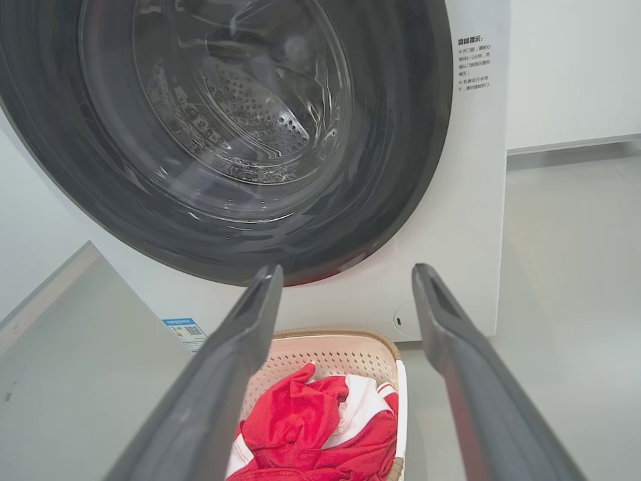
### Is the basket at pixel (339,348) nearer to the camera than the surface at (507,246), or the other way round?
the basket at pixel (339,348)

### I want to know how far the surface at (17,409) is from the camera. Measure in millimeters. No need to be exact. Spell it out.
seven hundred ninety millimetres

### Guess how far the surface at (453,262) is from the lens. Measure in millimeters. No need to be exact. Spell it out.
four hundred forty-seven millimetres

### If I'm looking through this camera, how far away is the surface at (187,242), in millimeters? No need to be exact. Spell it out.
four hundred eighty-four millimetres

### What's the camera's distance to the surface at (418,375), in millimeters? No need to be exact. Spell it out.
five hundred forty millimetres

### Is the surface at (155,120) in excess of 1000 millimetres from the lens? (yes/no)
no

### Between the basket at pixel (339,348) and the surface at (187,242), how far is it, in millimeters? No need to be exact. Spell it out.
two hundred sixty-six millimetres

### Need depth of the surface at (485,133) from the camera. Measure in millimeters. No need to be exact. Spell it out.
three hundred forty-six millimetres

